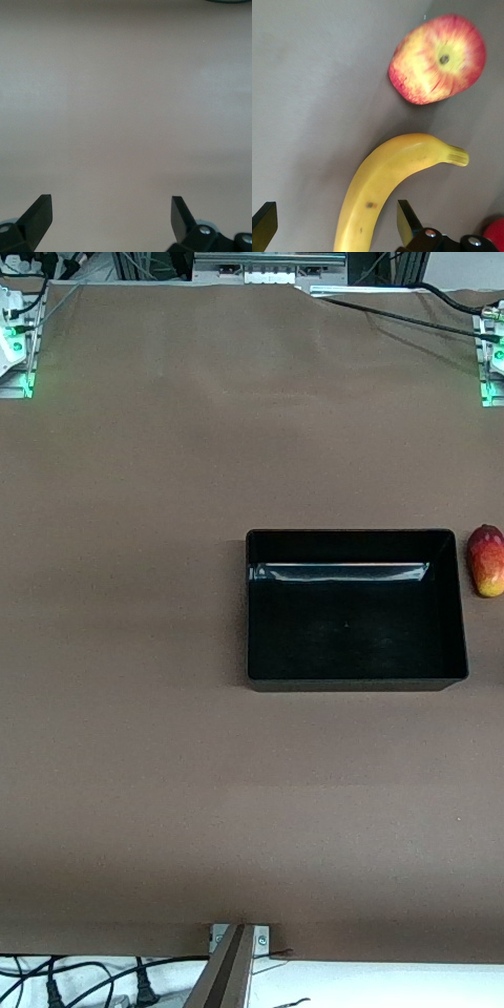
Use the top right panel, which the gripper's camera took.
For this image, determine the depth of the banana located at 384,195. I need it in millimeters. Roughly 189 mm from the viewpoint.
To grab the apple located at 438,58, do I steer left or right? Hmm, right.
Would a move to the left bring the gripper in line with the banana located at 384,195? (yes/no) No.
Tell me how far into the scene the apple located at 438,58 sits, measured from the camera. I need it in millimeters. Approximately 152 mm.
